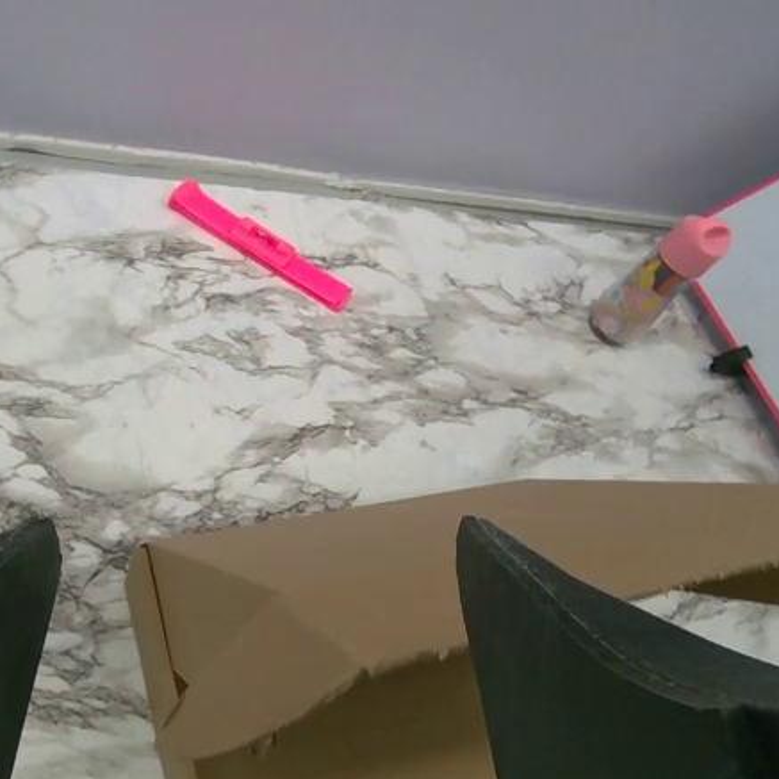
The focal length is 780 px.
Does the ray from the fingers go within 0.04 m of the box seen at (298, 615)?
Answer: no
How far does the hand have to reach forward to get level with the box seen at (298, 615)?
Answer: 0.028 m
